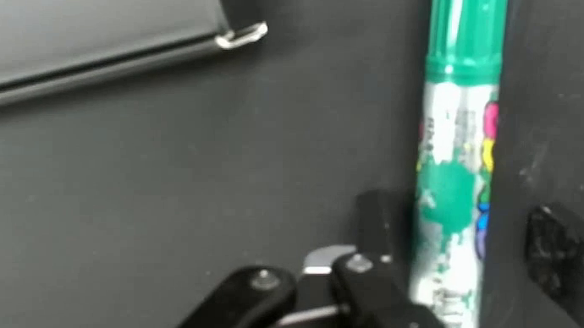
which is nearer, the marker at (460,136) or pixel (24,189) It's the marker at (460,136).
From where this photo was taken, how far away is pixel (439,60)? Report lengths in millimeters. 137 millimeters.
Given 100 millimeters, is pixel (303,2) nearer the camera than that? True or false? false
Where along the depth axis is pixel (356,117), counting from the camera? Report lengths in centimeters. It's 15.9 centimeters away.
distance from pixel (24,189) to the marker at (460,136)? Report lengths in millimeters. Around 123 millimeters, point to point.
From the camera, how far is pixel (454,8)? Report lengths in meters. It's 0.132 meters away.
